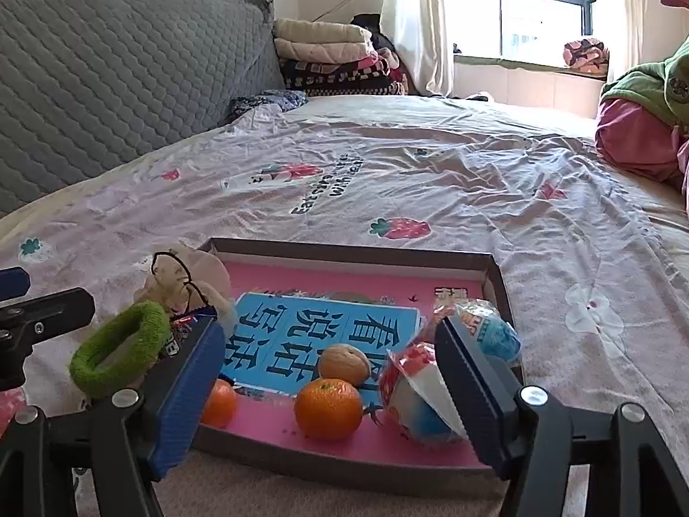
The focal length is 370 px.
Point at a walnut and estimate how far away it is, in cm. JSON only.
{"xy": [343, 364], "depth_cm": 22.2}
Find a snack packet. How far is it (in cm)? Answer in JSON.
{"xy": [419, 397], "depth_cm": 17.3}
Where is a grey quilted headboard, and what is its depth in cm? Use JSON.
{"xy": [35, 76], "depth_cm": 58.2}
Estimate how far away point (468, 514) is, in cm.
14.1
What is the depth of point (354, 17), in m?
2.439
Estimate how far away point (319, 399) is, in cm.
19.3
